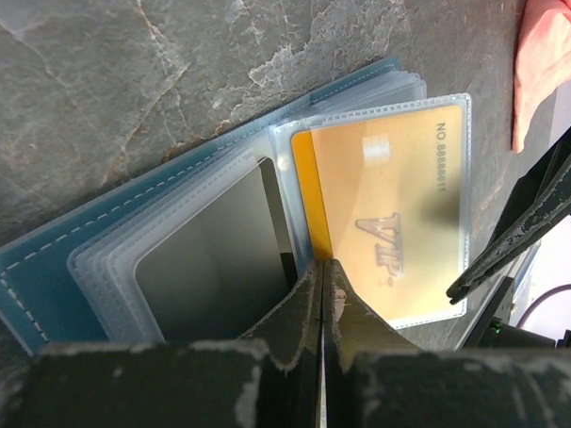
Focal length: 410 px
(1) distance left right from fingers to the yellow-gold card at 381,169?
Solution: 0.8 in to the right
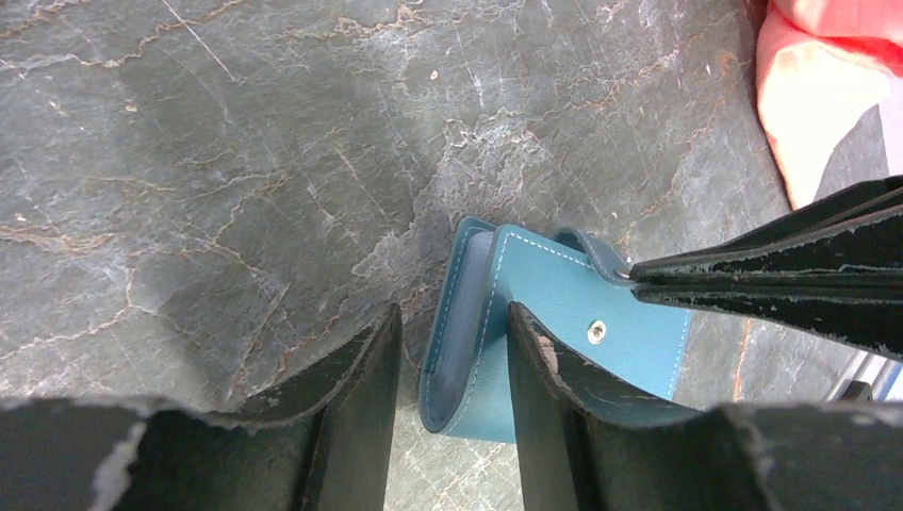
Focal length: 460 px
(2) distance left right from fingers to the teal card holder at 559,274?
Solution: 1.5 in to the right
